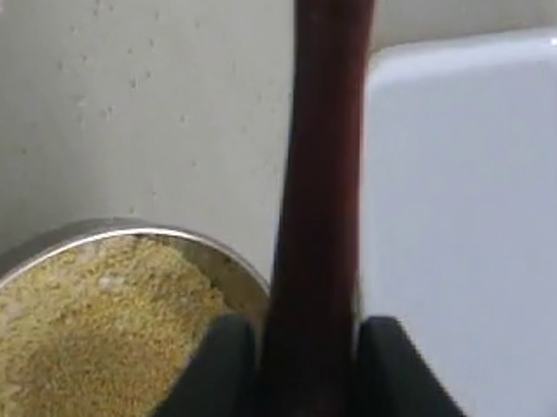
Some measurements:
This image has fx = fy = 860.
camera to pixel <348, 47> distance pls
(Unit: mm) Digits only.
96
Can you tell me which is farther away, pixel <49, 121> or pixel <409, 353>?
pixel <49, 121>
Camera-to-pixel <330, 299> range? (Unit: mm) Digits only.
104
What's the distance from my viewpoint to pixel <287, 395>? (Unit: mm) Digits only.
107
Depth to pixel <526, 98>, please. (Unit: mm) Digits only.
473
